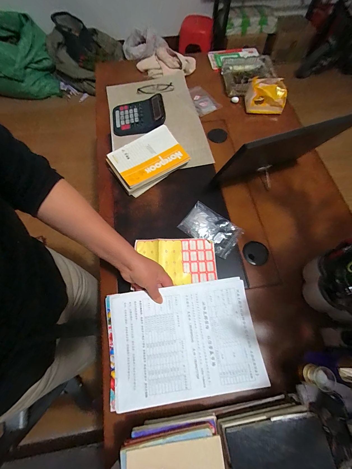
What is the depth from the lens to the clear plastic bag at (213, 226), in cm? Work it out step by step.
Edges: (187, 214), (235, 246)
Physical span across the view ~ 15.2 cm
Span in pixels = sqrt((235 - 187)**2 + (246 - 214)**2) = 58 px
Focal length ~ 220 px
Depth = focal length * physical span / span in pixels = 220 * 15.2 / 58 = 57.7 cm
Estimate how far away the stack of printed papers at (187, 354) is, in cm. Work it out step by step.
Edges: (110, 355), (254, 329)
Physical span across the view ~ 30.5 cm
Span in pixels = sqrt((254 - 110)**2 + (355 - 329)**2) = 146 px
Depth = focal length * physical span / span in pixels = 220 * 30.5 / 146 = 46.0 cm
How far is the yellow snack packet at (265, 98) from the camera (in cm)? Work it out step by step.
Edges: (244, 96), (287, 96)
Physical span across the view ~ 14.4 cm
Span in pixels = 287 - 244 = 43 px
Depth = focal length * physical span / span in pixels = 220 * 14.4 / 43 = 73.7 cm
